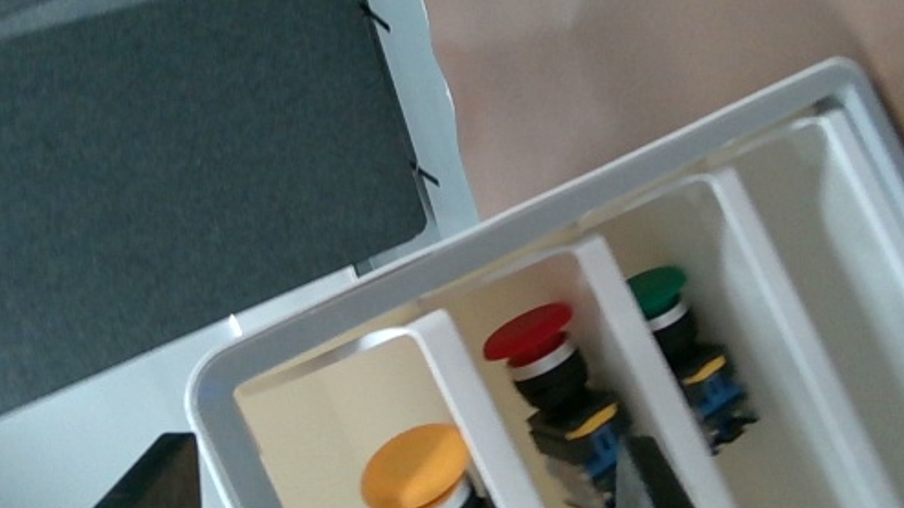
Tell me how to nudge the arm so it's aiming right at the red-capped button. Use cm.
Right by 4.0 centimeters, up by 0.3 centimeters.
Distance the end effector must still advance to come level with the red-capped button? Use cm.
Roughly 10.7 centimeters.
